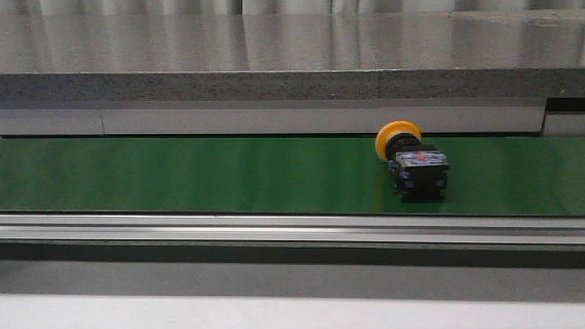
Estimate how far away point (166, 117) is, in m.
0.694
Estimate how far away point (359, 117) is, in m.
0.684
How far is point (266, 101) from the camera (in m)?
0.680
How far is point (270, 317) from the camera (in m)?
0.359
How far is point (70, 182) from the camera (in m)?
0.407
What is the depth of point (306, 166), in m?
0.431
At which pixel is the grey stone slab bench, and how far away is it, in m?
(12, 58), 1.298 m
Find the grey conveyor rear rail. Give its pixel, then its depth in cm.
(554, 116), 67.2 cm
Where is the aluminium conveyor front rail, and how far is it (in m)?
(134, 229), 0.369 m
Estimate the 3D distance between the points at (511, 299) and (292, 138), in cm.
23.4
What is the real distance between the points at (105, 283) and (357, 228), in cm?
20.2
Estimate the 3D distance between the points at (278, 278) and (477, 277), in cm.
15.6
